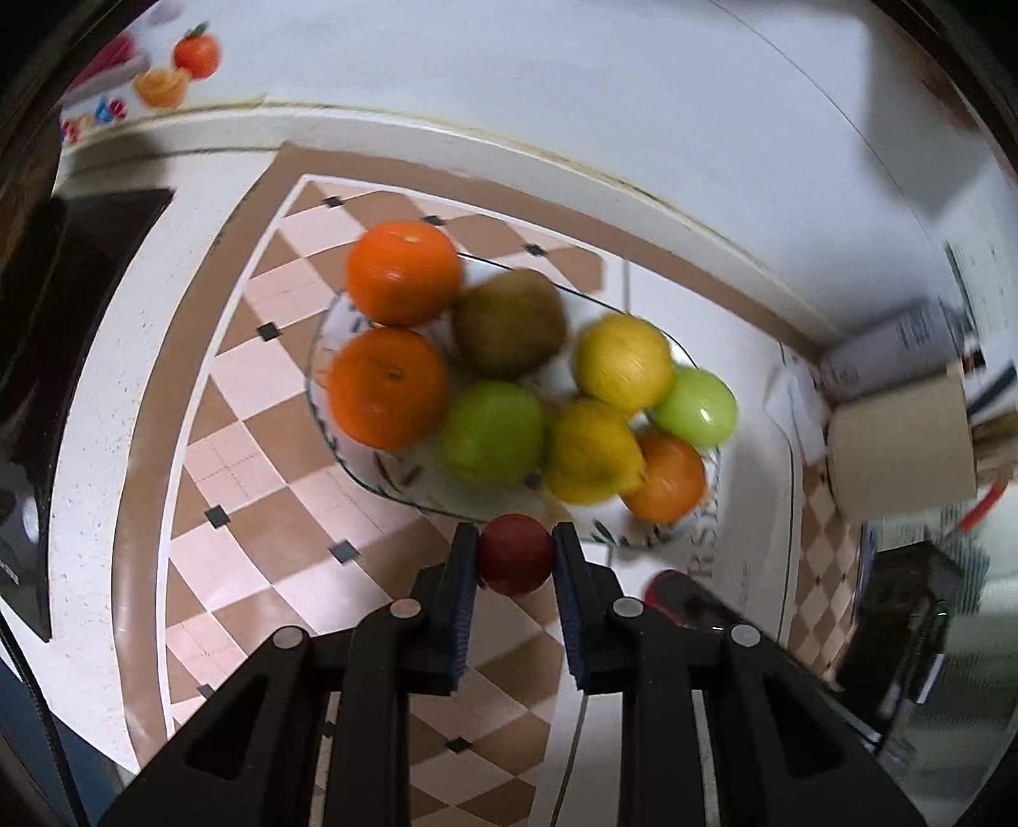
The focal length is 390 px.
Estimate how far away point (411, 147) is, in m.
0.257
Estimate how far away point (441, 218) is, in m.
0.270
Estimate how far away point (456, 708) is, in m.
0.198
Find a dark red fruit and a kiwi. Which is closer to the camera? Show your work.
Dark red fruit: at (514, 555), depth ≈ 10.9 cm
Kiwi: at (509, 322), depth ≈ 19.5 cm
Comparison: 10.9 < 19.5
Closer to the camera: dark red fruit
